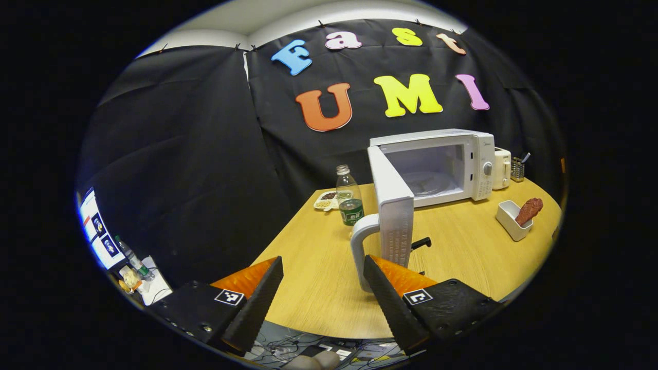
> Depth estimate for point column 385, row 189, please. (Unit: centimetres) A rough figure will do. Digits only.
14
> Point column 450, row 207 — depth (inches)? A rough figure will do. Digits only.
15
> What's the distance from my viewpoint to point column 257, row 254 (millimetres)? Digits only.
793
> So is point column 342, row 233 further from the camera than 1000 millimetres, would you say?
no
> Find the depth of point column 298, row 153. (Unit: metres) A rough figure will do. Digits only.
0.86
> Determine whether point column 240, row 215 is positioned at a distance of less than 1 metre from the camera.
yes
